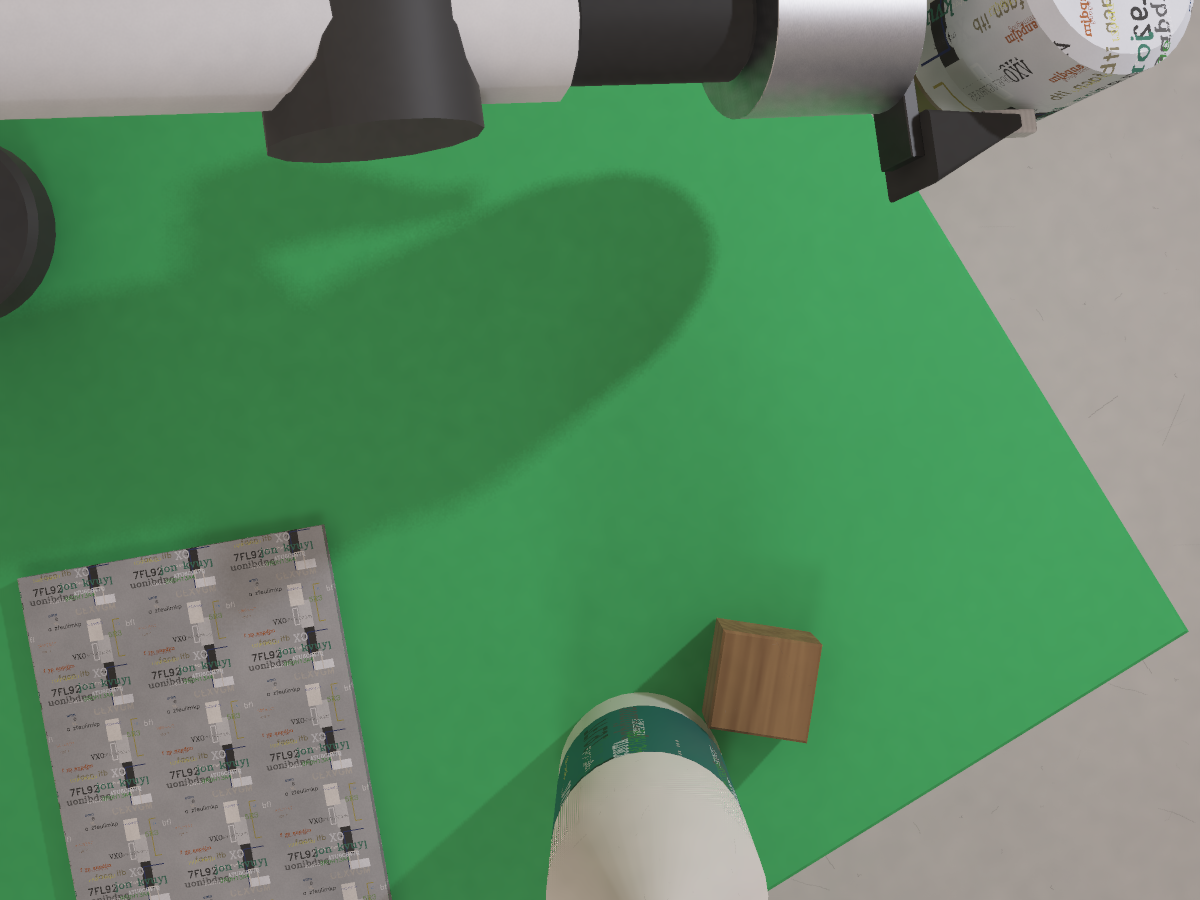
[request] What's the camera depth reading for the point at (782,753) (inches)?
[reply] 35
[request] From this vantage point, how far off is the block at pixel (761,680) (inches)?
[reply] 33
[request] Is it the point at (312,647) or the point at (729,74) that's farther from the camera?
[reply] point at (312,647)
